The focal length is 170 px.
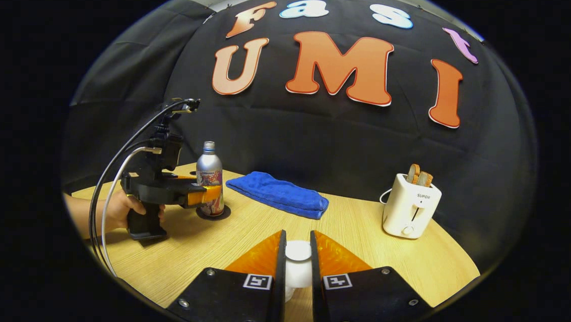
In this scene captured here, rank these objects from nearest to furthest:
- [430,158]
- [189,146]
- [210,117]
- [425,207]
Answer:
[425,207] → [430,158] → [210,117] → [189,146]

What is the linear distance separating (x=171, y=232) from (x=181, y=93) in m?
0.877

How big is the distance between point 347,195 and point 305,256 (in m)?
0.536

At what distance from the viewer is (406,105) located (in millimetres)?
391

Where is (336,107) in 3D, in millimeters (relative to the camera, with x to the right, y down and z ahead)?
(170, -207, 497)

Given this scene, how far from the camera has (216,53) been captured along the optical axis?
0.592 m

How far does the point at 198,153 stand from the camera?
0.808 m

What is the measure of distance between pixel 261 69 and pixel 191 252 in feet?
2.282

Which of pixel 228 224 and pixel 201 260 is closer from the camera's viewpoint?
pixel 201 260

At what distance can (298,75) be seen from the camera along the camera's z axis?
19.90 inches

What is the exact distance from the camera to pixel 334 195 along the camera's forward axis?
1.996 ft

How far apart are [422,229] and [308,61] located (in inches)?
27.39

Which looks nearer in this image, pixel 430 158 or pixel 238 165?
pixel 430 158

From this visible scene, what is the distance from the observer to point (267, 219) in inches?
15.69

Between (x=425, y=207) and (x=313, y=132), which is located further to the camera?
(x=313, y=132)

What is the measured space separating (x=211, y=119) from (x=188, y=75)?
400 mm

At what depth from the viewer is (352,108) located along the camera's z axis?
18.78 inches

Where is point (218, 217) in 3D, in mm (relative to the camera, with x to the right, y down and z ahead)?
(-174, 165, 368)

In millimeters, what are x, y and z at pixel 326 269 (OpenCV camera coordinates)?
(26, 81, 81)

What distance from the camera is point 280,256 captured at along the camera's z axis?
0.101 m

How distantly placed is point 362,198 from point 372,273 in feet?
1.879

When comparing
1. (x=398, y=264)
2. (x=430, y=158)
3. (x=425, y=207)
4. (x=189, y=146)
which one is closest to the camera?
(x=398, y=264)

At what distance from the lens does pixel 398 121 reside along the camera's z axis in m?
0.424
